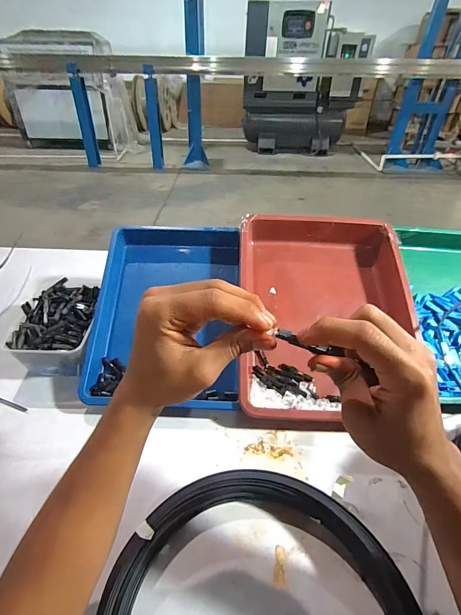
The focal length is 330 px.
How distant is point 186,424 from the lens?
1.465 ft

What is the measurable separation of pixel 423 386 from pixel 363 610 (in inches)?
10.33

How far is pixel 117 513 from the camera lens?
0.257 meters

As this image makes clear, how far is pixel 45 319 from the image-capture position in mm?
502

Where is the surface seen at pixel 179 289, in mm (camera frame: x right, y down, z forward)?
(-36, -11, 228)

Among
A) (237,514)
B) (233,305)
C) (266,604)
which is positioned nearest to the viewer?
(233,305)

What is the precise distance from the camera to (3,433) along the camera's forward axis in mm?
424

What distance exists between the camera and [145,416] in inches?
9.52

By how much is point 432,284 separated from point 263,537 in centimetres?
50.9

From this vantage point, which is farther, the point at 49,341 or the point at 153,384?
the point at 49,341

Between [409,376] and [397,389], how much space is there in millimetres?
12

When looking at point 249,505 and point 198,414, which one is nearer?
point 249,505

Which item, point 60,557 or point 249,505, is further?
point 249,505

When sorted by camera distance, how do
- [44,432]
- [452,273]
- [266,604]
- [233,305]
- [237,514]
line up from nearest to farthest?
1. [233,305]
2. [266,604]
3. [237,514]
4. [44,432]
5. [452,273]

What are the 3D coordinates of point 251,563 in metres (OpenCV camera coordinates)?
(0.021, 0.267, 0.322)

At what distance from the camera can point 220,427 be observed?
449 millimetres

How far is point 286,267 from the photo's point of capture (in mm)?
599

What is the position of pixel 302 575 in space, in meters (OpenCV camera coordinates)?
(0.073, 0.274, 0.318)

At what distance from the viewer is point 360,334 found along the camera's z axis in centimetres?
20.2

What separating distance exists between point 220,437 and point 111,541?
202mm

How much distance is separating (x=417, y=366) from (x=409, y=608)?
0.234 meters

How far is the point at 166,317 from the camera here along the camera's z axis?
214mm

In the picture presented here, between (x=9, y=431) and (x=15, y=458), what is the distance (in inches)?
1.77
